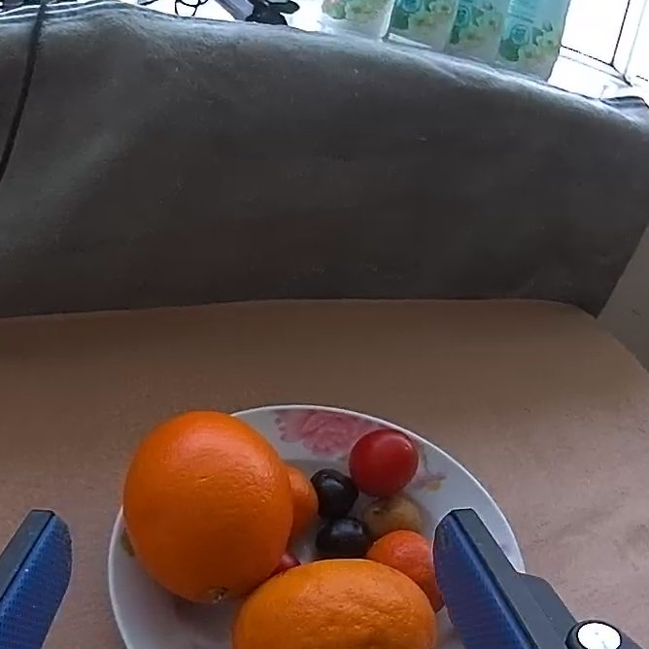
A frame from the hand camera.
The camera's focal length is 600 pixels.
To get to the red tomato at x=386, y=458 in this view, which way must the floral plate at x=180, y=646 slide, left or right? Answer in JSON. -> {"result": "right"}
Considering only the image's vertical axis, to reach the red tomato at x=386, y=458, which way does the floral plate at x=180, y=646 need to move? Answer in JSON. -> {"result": "up"}
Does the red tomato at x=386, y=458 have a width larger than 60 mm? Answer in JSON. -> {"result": false}
